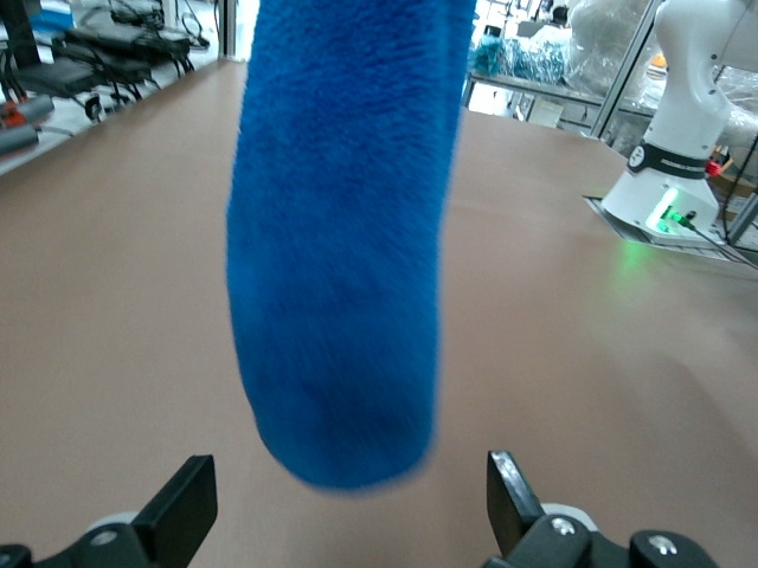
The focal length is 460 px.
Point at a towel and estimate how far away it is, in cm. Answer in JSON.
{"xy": [344, 237], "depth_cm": 13.7}
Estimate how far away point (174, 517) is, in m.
0.121
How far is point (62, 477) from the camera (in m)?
0.297
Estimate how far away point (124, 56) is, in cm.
102.3
